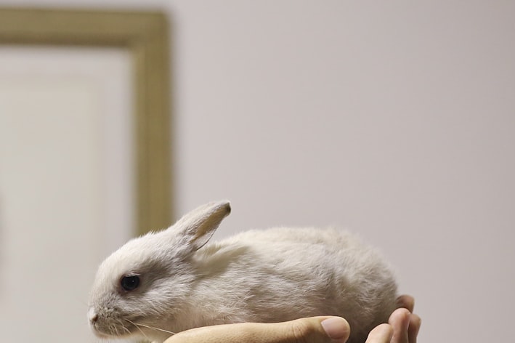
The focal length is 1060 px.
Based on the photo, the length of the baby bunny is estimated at 16.0 cm.
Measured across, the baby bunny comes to 6.5 cm.
